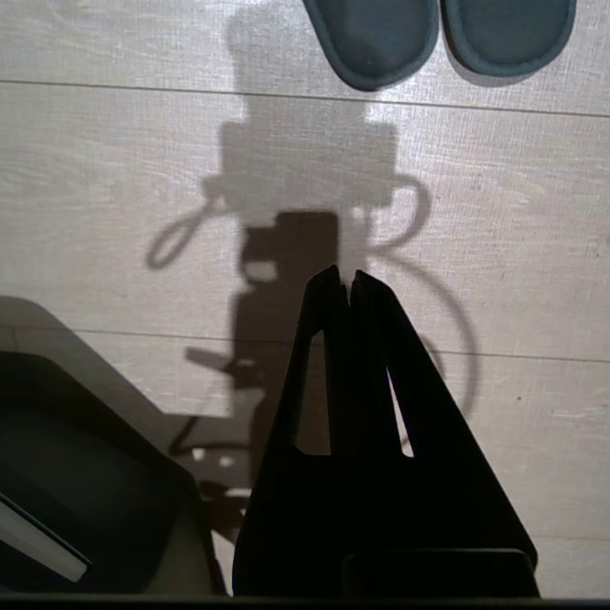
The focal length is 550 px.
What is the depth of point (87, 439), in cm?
45.7
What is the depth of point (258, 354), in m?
0.475
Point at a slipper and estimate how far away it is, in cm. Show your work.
Position in the image: (507, 35)
Endpoints: (446, 38), (568, 38)
Span in pixels = 568 - 446 = 122 px
True span ≈ 7.6 cm
Depth = focal length × true span / span in pixels = 550 × 7.6 / 122 = 34.3 cm
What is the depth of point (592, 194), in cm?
41.5
